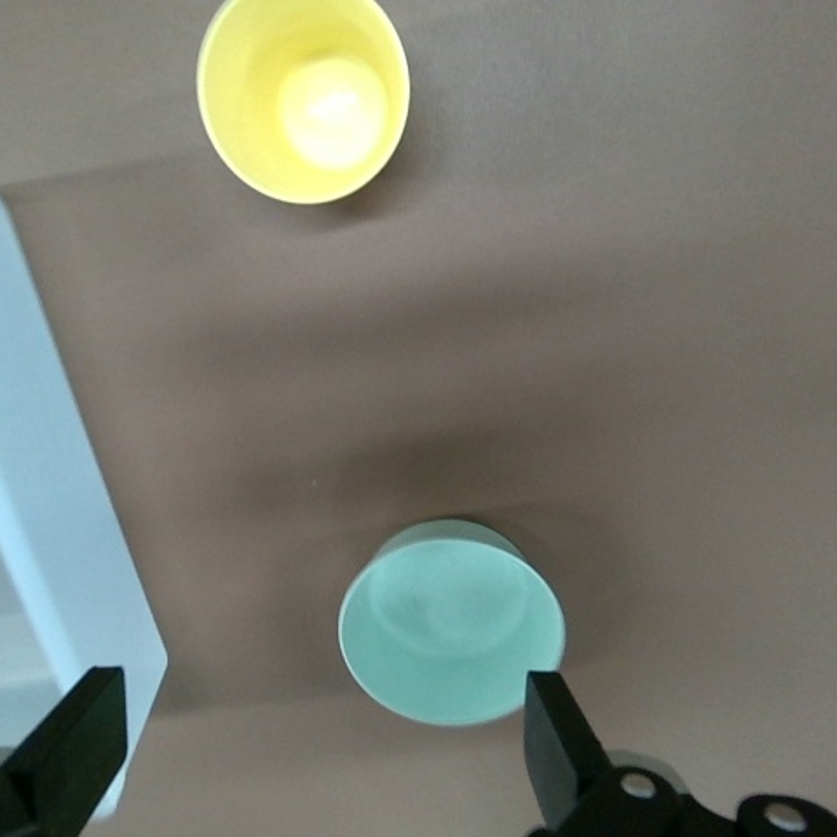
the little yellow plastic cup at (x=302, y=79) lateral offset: 2.1 cm left.
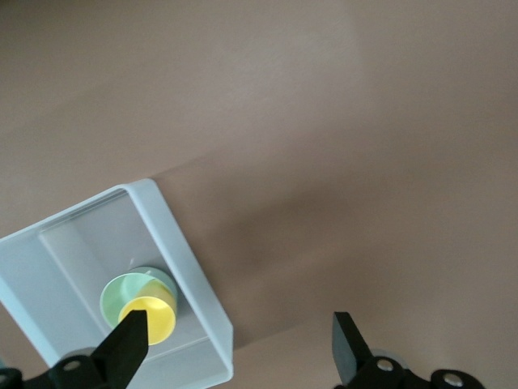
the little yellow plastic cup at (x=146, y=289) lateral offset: 16.4 cm left.
